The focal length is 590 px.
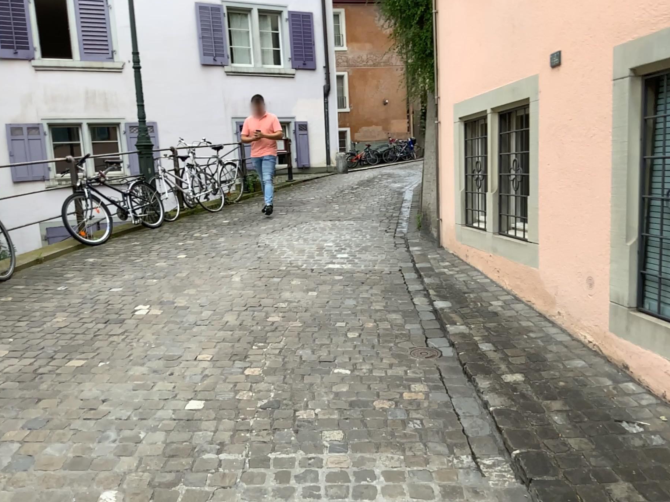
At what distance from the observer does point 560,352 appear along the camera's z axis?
3.17 m

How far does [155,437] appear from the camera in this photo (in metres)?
2.51

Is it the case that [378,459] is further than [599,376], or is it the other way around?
[599,376]

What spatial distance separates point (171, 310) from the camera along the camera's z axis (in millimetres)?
4210

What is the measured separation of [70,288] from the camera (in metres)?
4.80

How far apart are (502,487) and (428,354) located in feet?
3.98

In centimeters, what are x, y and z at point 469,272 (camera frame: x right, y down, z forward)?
(114, 18, 496)

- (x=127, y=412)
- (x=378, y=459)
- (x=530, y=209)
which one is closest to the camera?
(x=378, y=459)

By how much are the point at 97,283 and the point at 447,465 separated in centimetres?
366

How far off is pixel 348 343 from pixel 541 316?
1253 millimetres

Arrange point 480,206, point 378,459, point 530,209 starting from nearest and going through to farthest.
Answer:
point 378,459 → point 530,209 → point 480,206

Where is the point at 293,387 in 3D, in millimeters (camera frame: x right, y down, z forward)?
(-212, 698, 2978)

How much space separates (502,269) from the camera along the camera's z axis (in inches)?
173

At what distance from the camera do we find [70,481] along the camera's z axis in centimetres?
220

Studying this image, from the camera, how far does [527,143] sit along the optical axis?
13.1 ft

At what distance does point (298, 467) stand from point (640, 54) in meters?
2.32

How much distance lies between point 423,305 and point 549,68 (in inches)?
69.1

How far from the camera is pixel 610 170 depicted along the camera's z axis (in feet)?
9.61

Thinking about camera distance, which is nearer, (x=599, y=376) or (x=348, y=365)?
(x=599, y=376)

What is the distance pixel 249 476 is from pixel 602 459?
4.42 ft

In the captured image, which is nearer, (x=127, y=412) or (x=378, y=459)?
(x=378, y=459)

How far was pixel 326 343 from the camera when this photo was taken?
356cm

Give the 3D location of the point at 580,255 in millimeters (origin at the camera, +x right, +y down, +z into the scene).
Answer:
(1356, 27, 3263)
